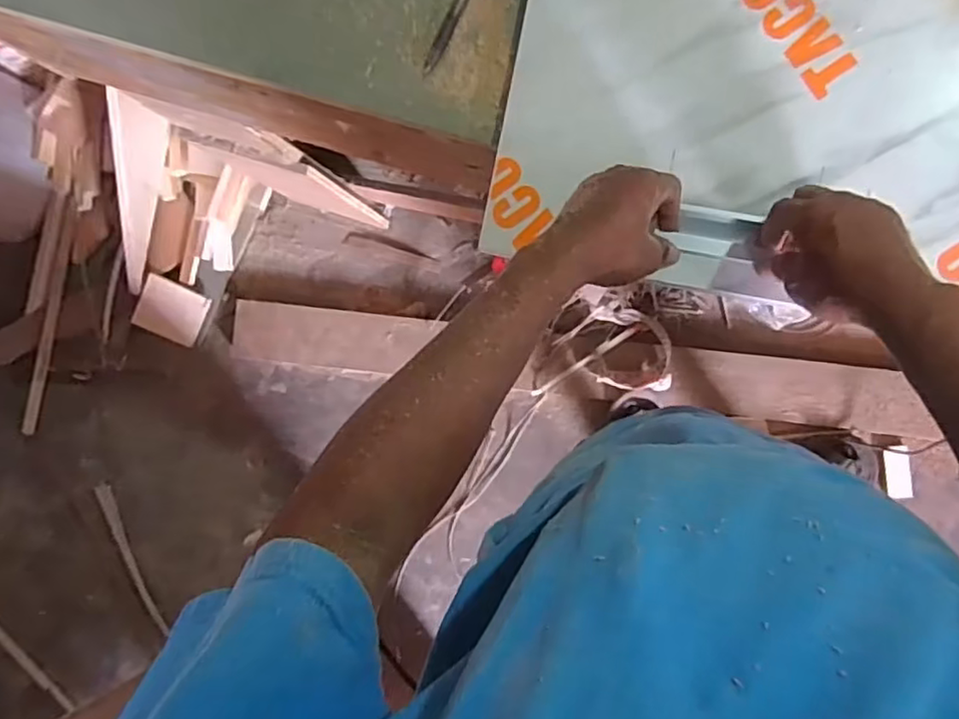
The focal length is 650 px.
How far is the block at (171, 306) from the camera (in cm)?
146.6
